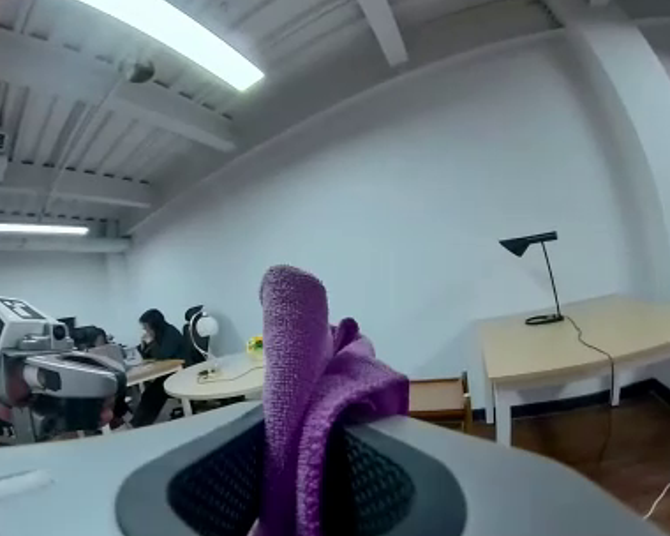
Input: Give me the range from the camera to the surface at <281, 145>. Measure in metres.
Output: Looks like 2.209 m.
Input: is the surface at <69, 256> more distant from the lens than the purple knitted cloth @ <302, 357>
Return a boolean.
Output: true
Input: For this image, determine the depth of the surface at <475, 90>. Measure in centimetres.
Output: 153.2 cm from the camera.
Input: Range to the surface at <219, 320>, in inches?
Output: It's 98.8 in away.
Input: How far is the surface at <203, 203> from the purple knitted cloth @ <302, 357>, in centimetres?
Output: Best guess: 301.2 cm.
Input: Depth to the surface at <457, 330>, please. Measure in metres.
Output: It's roughly 1.625 m from the lens.
